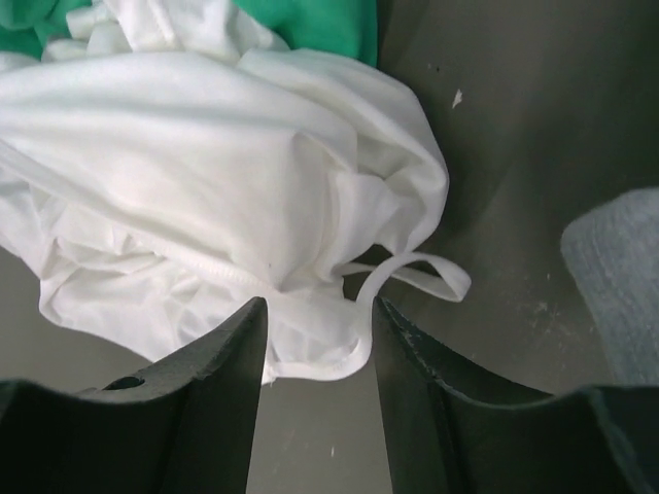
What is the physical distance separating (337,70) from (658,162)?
11.5 centimetres

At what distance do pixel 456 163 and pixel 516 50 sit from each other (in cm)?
4.5

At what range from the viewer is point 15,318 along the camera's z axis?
11.06 inches

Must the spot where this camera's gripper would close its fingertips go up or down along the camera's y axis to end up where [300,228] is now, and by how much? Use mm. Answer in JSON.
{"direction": "up", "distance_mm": 28}

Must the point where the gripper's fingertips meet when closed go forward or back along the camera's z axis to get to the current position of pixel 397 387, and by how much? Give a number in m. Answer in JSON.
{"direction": "back", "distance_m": 0.049}

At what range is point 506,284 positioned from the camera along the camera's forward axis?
0.164m

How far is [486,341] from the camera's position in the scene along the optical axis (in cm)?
17.1

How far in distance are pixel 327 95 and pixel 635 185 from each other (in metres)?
0.113

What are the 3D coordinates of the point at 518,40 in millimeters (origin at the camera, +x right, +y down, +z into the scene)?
(69, -76, 145)

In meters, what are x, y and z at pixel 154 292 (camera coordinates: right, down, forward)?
(-0.083, 0.020, 0.191)

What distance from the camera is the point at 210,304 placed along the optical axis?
178mm

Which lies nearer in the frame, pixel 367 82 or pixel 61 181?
pixel 367 82

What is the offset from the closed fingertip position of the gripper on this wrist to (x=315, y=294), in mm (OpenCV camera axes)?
(-2, -3, 8)

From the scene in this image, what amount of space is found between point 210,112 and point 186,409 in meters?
0.099

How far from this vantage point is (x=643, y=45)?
0.437 ft

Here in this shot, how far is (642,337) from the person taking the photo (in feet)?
0.284

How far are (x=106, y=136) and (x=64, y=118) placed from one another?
18 mm

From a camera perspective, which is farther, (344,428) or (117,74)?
(344,428)

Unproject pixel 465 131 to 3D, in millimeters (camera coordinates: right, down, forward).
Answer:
(54, -47, 158)

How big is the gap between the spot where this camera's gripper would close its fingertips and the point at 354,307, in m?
0.018

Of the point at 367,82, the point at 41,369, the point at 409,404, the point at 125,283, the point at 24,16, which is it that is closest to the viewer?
the point at 409,404

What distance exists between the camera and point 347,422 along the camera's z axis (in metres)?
0.203

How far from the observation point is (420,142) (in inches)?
5.12

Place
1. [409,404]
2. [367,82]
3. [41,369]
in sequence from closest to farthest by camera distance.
1. [409,404]
2. [367,82]
3. [41,369]

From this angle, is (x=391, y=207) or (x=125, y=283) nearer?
(x=391, y=207)

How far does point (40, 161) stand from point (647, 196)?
19.6cm

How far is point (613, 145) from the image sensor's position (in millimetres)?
142
